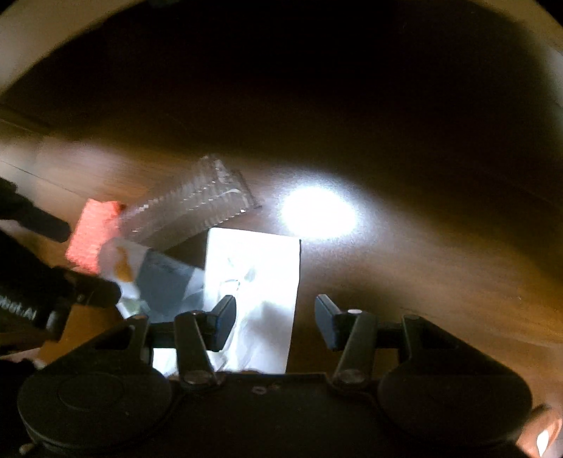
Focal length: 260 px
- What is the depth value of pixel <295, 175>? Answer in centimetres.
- 23 cm
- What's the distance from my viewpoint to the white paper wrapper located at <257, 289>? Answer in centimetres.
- 24 cm
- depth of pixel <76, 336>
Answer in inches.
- 9 in
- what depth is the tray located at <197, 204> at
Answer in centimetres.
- 25 cm
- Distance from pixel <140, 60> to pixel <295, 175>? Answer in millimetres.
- 314 mm
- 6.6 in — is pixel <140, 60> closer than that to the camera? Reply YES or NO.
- NO
